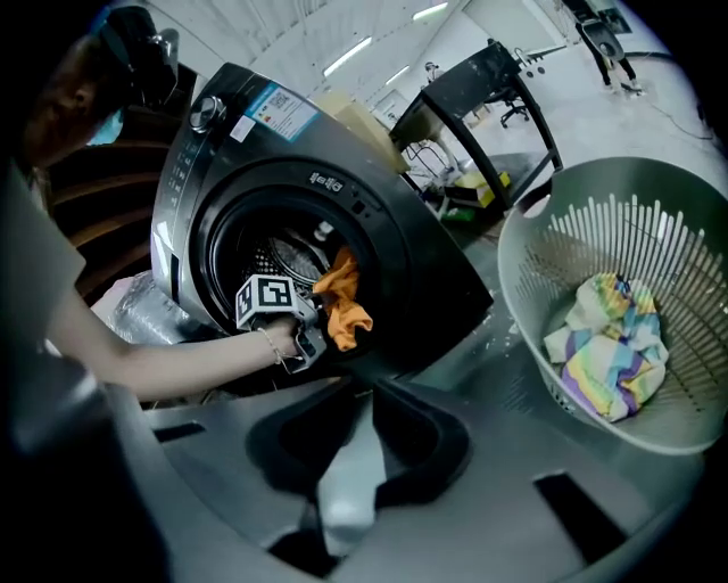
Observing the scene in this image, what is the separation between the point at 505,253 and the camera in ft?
0.618

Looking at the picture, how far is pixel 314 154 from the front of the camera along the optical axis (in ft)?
0.681

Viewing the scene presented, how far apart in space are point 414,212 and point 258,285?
0.282 meters

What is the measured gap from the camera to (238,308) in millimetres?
240

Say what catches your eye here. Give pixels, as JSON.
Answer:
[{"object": "washing machine", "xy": [229, 149]}]

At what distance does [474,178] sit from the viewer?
0.626 metres

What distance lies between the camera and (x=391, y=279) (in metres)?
0.347

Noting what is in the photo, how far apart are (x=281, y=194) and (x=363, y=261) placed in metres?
0.188

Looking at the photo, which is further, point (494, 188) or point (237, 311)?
point (494, 188)

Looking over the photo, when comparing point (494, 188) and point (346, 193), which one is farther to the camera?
point (494, 188)

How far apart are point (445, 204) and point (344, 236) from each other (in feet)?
2.912

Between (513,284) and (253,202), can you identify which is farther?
(253,202)

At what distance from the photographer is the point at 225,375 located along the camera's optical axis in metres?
0.178

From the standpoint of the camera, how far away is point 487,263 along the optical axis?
0.542m

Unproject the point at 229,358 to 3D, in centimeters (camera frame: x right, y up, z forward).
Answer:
(-18.5, -8.7, 18.6)

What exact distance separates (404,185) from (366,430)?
73.9cm

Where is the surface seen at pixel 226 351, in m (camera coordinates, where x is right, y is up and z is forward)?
(-0.190, -0.079, 0.189)

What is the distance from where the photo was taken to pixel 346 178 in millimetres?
238
